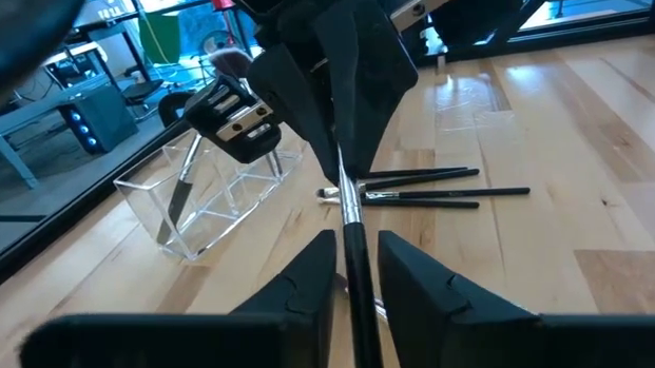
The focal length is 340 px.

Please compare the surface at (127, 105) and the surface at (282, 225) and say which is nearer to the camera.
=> the surface at (282, 225)
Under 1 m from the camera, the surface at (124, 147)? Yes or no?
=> no
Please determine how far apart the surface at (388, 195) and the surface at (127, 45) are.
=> 4.75 m
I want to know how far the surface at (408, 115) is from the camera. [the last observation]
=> 0.45 m
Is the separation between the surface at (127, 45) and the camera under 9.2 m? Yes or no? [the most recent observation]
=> yes
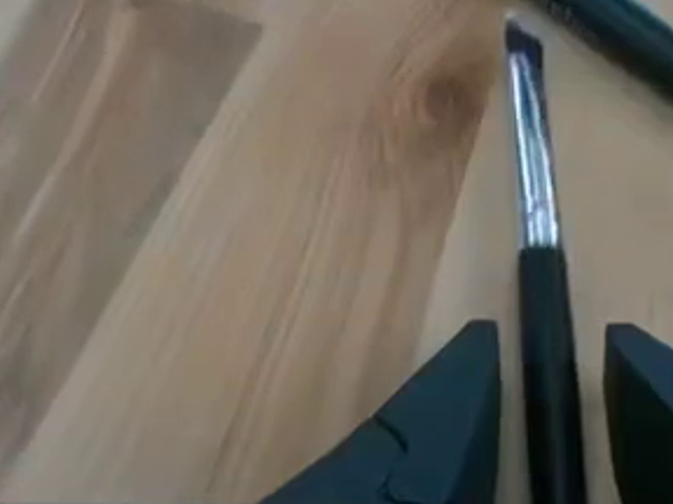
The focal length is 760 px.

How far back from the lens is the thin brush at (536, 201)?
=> 0.12 m
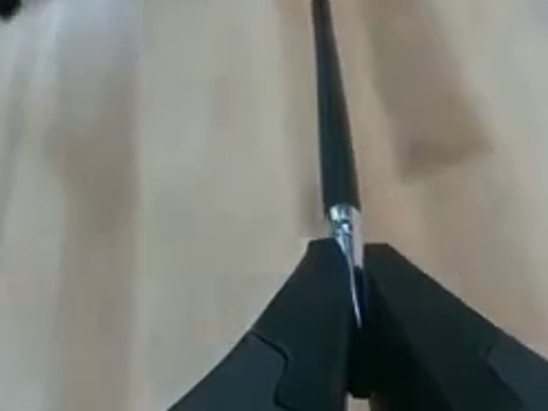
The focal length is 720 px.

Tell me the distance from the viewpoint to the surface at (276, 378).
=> 0.07 m
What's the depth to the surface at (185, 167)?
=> 0.35 m
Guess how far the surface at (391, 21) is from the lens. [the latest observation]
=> 0.33 m
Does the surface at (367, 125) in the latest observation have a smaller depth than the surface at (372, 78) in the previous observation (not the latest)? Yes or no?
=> no
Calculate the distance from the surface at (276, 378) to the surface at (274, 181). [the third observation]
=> 0.25 m
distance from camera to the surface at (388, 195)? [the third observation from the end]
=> 0.31 m
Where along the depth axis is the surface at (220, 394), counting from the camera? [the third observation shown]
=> 0.06 m
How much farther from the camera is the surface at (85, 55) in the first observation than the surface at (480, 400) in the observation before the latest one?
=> 3.34 m
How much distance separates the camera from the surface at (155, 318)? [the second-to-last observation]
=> 0.11 m
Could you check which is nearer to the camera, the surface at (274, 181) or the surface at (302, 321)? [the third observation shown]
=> the surface at (302, 321)
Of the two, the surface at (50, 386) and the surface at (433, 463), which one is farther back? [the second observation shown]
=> the surface at (50, 386)
